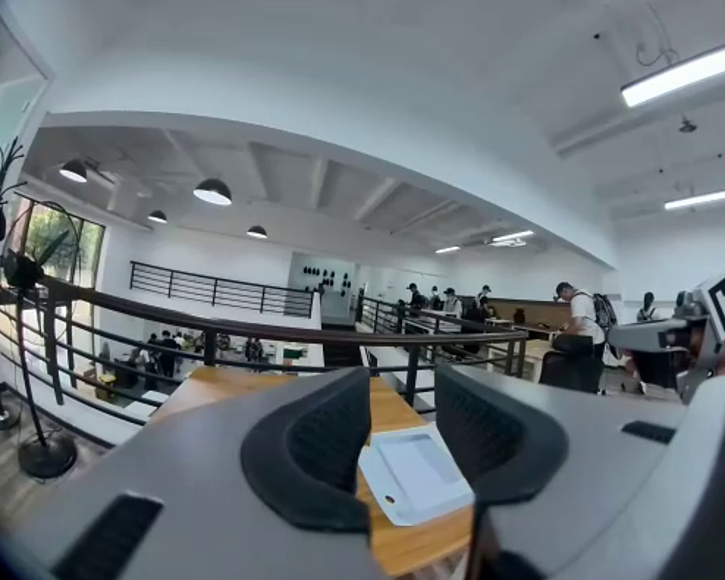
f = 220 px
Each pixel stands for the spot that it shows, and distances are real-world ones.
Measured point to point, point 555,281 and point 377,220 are 17.7 feet apart.
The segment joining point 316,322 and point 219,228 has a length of 12.5 feet.
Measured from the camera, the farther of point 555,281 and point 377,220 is point 377,220.
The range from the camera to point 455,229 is 19.5 feet.
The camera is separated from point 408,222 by 20.2 feet.
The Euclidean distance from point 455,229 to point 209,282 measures 24.1 feet.
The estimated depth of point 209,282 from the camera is 19.5 feet.
